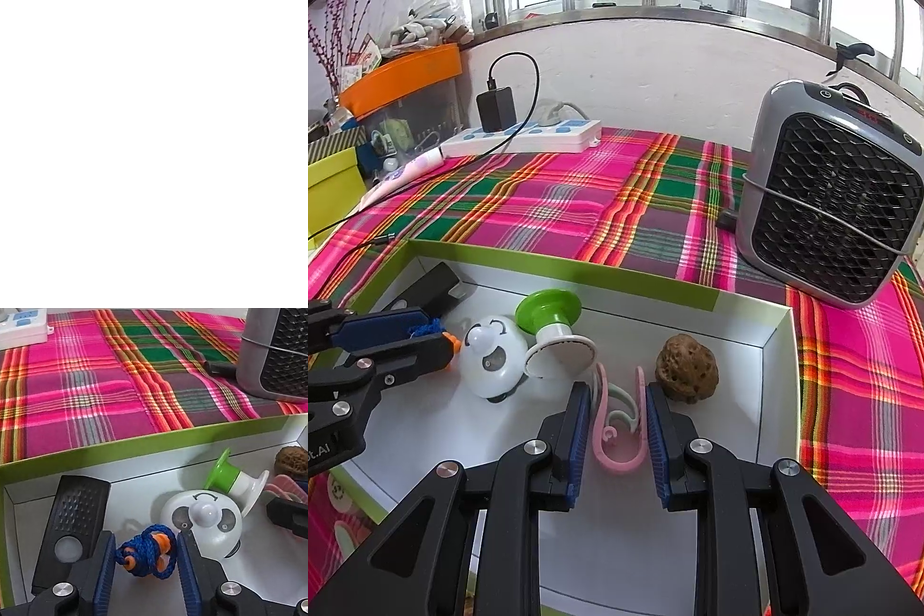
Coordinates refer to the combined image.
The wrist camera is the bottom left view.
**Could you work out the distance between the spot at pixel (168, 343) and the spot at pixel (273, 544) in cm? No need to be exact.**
27 cm

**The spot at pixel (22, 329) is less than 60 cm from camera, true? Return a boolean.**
True

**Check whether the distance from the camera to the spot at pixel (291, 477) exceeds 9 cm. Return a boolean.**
True

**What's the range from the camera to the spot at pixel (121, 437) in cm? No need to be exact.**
19 cm

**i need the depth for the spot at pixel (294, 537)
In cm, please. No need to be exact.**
16 cm

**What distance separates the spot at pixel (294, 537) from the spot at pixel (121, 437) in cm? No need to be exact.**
14 cm

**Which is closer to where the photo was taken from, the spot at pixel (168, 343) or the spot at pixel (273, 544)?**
The spot at pixel (273, 544)

